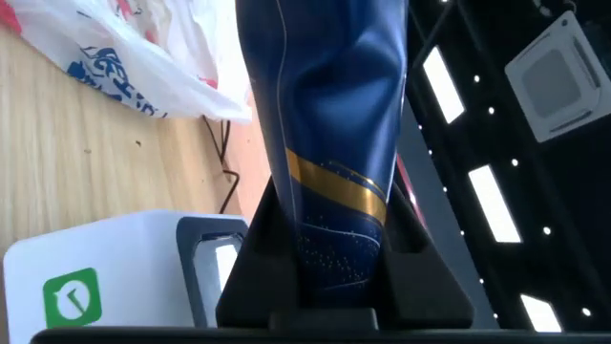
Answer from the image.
[request] what depth is the spot at (175, 152) at
In cm, please. Roughly is fine. Leave out the unit.
[reply] 32
[request] what depth is the spot at (210, 205) at
In cm, please. Roughly is fine. Leave out the unit.
[reply] 37
[request] what depth is the spot at (174, 243) at
In cm, please. Roughly is fine. Leave out the unit.
[reply] 12
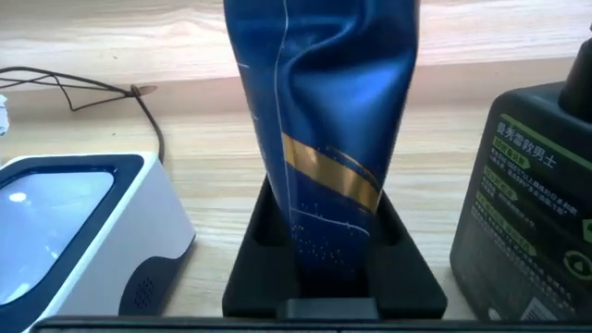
[request] what depth is the spot at (526, 191) at
In cm, please. Roughly is fine. Leave out the unit.
[reply] 10
[request] what depth is the spot at (314, 193) at
In cm, please. Roughly is fine. Leave out the unit.
[reply] 6
[request] what depth is the spot at (429, 228) at
In cm, please. Roughly is fine. Leave out the unit.
[reply] 18
